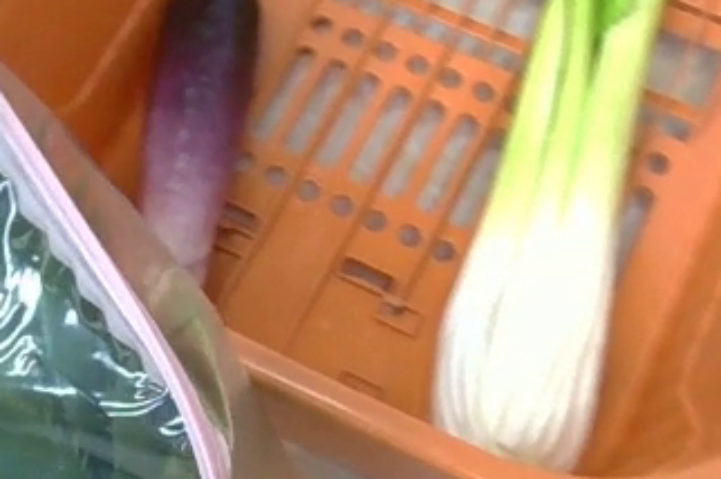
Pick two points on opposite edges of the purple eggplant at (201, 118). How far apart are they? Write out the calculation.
Actual size ≈ 3.8 cm
Edges: (149, 111), (244, 125)
Size in the image = √((244 − 149)² + (125 − 111)²) = 96 px
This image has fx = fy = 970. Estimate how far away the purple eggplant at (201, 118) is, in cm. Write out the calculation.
Depth = focal length × actual size ÷ size in the image = 970 × 3.8 ÷ 96 = 38.4 cm
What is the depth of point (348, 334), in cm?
39.3
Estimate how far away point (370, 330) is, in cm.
39.3
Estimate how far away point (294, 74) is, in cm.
43.1
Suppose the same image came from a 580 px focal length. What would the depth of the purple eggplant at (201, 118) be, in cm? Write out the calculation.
Depth = focal length × actual size ÷ size in the image = 580 × 3.8 ÷ 96 = 23.0 cm
